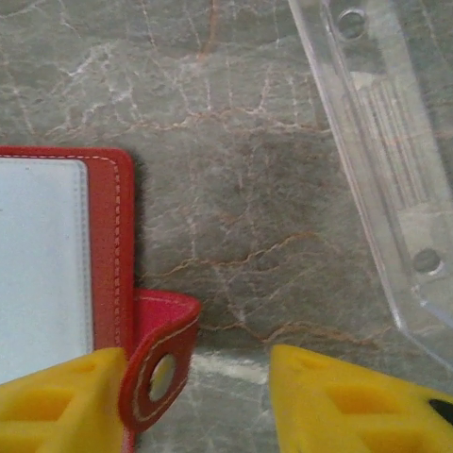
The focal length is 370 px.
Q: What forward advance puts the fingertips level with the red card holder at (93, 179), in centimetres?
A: 3.0 centimetres
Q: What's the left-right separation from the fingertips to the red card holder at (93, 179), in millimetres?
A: Left by 29 millimetres
